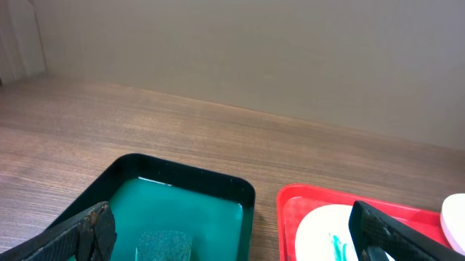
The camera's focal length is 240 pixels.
what sideways move puts the gripper in line with the red tray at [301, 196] in millimeters? Roughly is fine. right by 103 millimeters
Determine how far the end effector tips are from the sponge. Answer in millimeters. Roughly is fine. around 165 millimeters
Determine the axial distance between the fingertips and the red tray. Answer in millimeters. Roughly is fine. around 207 millimeters
